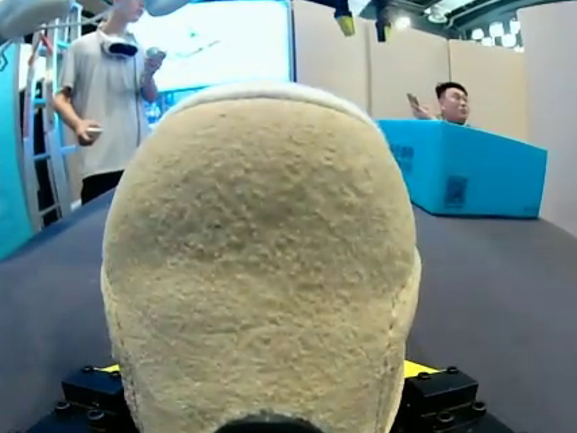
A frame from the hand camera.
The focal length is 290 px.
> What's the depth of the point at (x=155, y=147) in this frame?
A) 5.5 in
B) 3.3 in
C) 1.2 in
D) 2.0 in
D) 2.0 in
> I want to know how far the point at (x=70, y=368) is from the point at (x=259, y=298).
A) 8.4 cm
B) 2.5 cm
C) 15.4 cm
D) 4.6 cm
C) 15.4 cm
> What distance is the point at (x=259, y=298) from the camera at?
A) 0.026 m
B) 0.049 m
B) 0.049 m
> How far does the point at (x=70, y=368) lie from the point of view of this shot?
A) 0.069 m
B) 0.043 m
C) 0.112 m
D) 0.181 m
C) 0.112 m
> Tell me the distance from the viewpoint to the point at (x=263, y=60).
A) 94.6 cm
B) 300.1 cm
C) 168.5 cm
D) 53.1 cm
C) 168.5 cm
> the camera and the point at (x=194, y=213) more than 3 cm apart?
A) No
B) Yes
B) Yes
